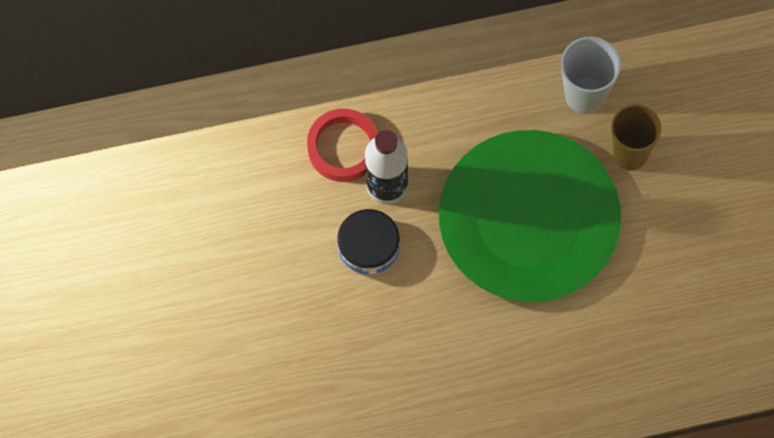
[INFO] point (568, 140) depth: 3.7m
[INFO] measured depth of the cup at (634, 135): 3.7m
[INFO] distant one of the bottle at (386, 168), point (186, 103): Point (186, 103)
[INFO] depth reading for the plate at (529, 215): 3.7m
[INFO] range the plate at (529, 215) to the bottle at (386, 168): 0.2m
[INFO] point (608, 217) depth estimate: 3.7m
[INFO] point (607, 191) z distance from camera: 3.7m
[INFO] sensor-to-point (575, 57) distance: 3.7m
